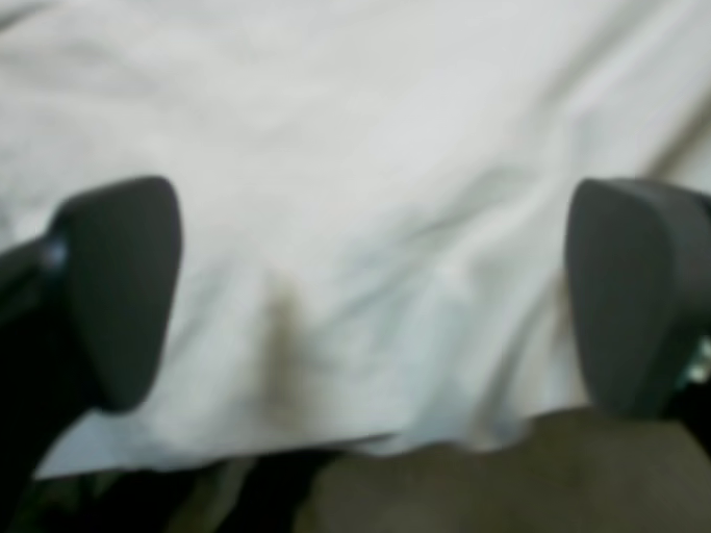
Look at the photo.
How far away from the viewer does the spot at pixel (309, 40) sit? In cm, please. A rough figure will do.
The distance from the camera to the spot at pixel (309, 40) is 15 cm.
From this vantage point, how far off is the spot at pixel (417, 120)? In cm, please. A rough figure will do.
The estimated depth of the spot at pixel (417, 120) from the camera is 15 cm.
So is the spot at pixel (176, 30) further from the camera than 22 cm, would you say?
No.
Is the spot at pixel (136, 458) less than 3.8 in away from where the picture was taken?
No.
